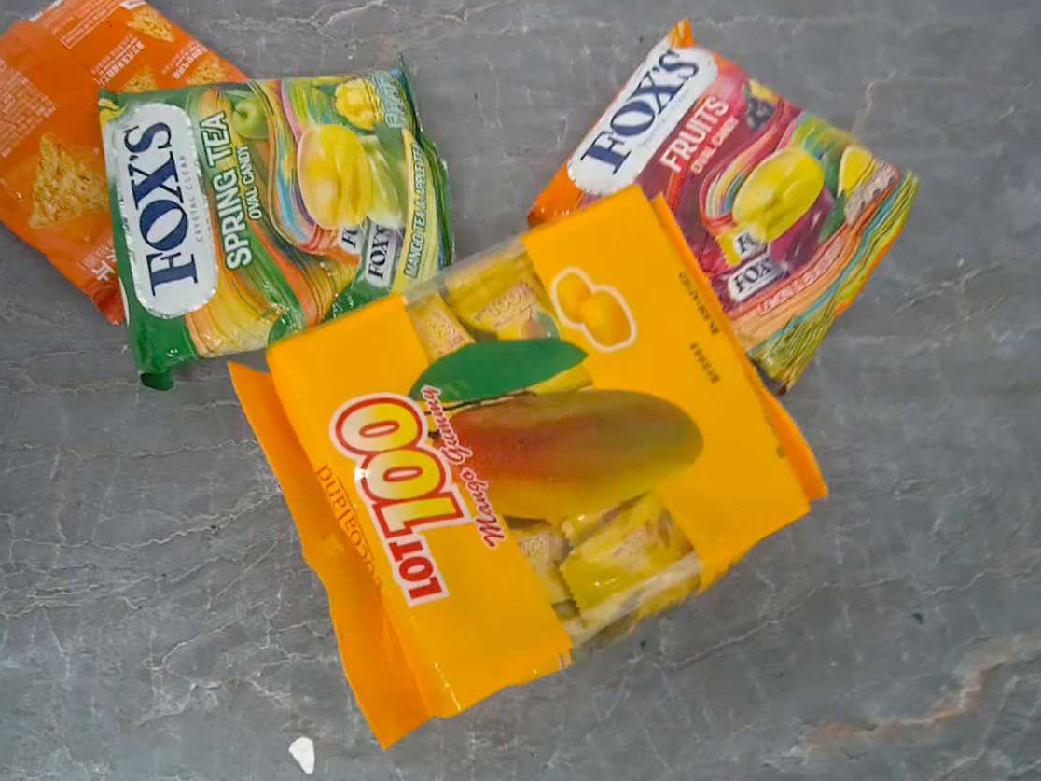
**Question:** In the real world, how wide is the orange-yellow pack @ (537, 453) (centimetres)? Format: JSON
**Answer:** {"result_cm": 16.3}

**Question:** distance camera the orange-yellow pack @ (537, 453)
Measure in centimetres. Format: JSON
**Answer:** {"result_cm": 21.5}

